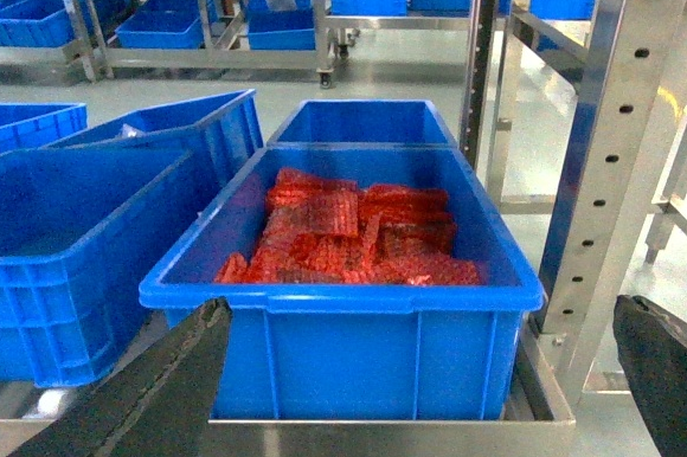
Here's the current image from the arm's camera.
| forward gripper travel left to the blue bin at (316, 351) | 23 centimeters |
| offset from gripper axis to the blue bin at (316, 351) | left 7 centimeters; down 25 centimeters |
